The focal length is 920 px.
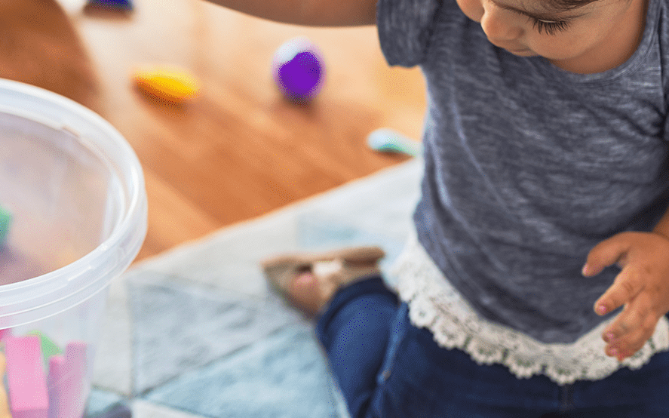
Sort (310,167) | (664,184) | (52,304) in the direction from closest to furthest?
(52,304) < (664,184) < (310,167)

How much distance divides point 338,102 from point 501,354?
0.47m

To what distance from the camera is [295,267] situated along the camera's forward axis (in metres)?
0.86

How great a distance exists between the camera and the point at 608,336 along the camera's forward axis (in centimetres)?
58

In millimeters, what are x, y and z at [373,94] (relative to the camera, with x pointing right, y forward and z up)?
(49, 1153, 144)

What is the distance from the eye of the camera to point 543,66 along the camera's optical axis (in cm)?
63

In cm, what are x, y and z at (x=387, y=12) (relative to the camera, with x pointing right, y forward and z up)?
(4, 63, 14)

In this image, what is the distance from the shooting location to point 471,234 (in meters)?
0.72

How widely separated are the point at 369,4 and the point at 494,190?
0.54 feet

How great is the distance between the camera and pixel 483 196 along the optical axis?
70 cm

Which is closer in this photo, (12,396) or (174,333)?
(12,396)

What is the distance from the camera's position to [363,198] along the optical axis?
0.99 m

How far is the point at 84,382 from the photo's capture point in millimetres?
644

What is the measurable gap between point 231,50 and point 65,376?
63cm

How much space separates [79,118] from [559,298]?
1.27 ft

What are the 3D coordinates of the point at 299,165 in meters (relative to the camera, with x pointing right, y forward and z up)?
(-0.04, 1.01, 0.05)

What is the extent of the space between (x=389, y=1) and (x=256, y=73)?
52 centimetres

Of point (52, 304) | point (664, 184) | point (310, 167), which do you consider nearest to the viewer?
point (52, 304)

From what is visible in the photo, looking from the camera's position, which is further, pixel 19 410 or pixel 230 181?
pixel 230 181

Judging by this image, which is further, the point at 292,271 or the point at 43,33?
the point at 43,33

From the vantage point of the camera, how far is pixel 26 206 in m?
0.78

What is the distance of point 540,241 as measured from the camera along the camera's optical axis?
0.69 m

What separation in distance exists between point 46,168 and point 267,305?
234 mm
